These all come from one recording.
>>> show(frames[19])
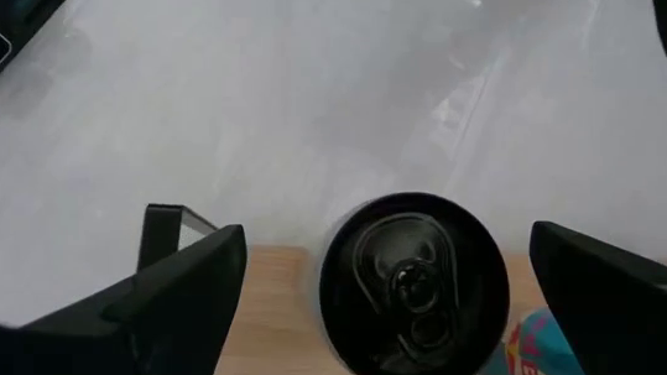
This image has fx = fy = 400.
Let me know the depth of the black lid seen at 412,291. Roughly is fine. The distance between the lens and the black lid seen at 412,291 is 116 mm.
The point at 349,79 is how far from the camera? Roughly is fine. The z-distance from the camera to the point at 349,79 is 339 mm.
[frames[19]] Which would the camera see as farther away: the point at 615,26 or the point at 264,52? Looking at the point at 615,26 and the point at 264,52, the one further back is the point at 615,26.
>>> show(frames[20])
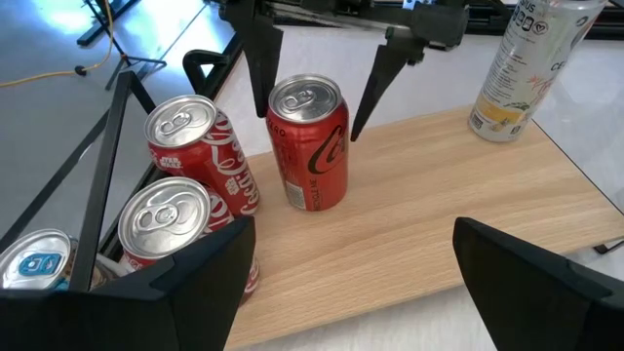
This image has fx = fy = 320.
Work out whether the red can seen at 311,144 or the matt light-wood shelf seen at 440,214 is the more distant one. Of the two, the red can seen at 311,144 and the matt light-wood shelf seen at 440,214, the farther is the matt light-wood shelf.
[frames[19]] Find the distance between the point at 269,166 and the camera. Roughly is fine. The depth at the point at 269,166 is 315 mm.
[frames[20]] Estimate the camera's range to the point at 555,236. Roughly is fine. Along the camera's viewing axis, the point at 555,236 is 278 mm out.
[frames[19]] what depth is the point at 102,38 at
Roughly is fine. In camera coordinates, the point at 102,38 has a depth of 319 mm.
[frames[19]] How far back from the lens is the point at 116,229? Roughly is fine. The camera is separated from the point at 116,229 by 291 mm.
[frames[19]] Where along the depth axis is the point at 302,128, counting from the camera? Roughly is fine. The distance from the camera to the point at 302,128 is 325 mm.
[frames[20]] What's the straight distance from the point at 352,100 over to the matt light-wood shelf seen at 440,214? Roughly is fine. Measured in 3D, the distance from the point at 352,100 to the matt light-wood shelf seen at 440,214 is 237 mm.
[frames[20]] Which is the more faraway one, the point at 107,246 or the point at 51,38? Of the point at 107,246 and the point at 51,38, the more distant from the viewpoint is the point at 51,38.
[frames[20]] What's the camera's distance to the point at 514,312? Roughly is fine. The depth at the point at 514,312 is 75 mm.
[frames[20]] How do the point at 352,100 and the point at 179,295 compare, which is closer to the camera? Measured from the camera, the closer of the point at 352,100 and the point at 179,295 is the point at 179,295.
